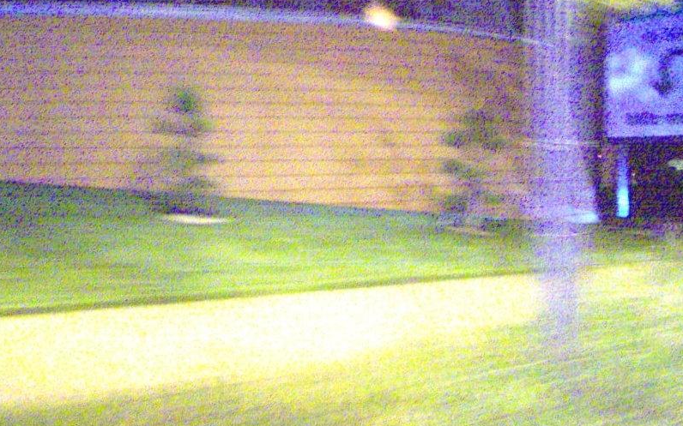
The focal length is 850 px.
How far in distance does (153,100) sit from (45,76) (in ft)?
7.29

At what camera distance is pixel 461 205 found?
16773mm

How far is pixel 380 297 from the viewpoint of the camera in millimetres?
9738

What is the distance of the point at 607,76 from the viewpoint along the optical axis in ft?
76.4

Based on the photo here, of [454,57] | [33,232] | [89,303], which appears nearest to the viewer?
[89,303]

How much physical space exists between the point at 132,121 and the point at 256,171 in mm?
2726

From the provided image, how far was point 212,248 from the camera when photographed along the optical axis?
1177 cm

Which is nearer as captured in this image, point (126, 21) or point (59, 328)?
point (59, 328)

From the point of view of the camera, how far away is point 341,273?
36.9 feet

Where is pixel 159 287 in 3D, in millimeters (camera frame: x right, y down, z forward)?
(-2016, 790, 9319)

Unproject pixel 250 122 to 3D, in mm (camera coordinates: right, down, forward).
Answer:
(-1943, -1861, 17950)

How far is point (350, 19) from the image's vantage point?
19357 mm

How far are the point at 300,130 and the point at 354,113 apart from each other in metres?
1.42

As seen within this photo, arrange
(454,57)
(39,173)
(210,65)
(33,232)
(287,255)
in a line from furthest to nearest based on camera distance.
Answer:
(454,57) > (210,65) > (39,173) > (287,255) > (33,232)

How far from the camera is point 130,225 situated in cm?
1227

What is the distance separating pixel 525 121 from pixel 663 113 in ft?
11.7

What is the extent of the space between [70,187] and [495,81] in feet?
36.0

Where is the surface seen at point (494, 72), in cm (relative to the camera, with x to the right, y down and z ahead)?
(385, -342, 2167)

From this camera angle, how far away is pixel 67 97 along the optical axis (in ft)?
55.9

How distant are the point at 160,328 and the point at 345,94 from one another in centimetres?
1224

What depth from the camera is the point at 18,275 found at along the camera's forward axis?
357 inches

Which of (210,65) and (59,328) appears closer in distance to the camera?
(59,328)

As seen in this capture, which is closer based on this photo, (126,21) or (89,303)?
(89,303)
